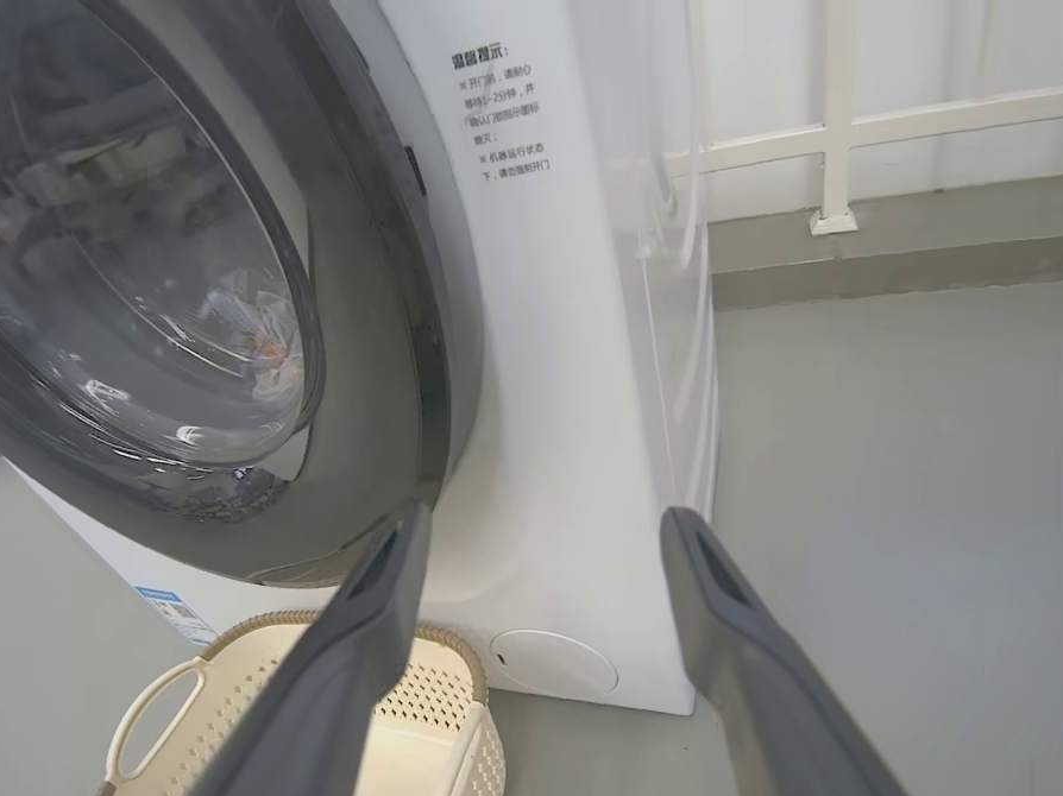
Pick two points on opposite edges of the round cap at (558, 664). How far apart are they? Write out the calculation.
True size ≈ 9.7 cm
Edge pixels: (490, 650), (617, 677)
Apparent size = √((617 - 490)² + (677 - 650)²) = 130 px
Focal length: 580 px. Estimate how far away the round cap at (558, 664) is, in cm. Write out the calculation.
Depth = focal length · true size / apparent size = 580 · 9.7 / 130 = 43.3 cm
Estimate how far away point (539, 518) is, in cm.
34.1
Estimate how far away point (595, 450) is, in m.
0.297
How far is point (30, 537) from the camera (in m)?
0.958
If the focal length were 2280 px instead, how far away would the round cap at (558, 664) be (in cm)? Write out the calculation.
Depth = focal length · true size / apparent size = 2280 · 9.7 / 130 = 170.1 cm
